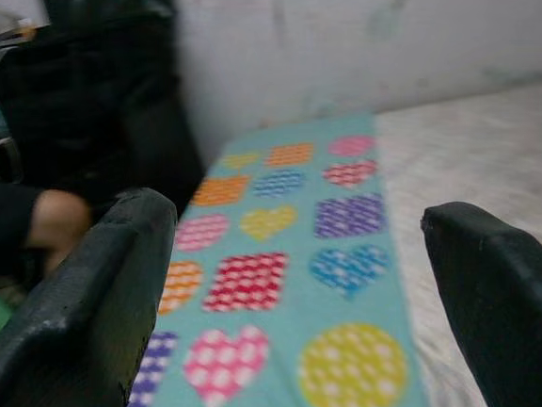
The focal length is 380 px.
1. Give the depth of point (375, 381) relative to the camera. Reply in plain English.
In this image, the depth of point (375, 381) is roughly 45.6 cm.
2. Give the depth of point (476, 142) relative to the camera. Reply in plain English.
In this image, the depth of point (476, 142) is roughly 88.4 cm.
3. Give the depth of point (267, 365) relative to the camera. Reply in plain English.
In this image, the depth of point (267, 365) is roughly 51.4 cm.
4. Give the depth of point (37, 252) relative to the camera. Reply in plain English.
In this image, the depth of point (37, 252) is roughly 90.8 cm.
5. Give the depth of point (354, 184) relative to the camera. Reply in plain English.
In this image, the depth of point (354, 184) is roughly 85.7 cm.
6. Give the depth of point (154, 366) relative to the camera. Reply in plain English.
In this image, the depth of point (154, 366) is roughly 56.1 cm.
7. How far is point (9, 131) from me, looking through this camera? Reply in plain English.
Seen from the camera, point (9, 131) lies at a depth of 100.1 cm.
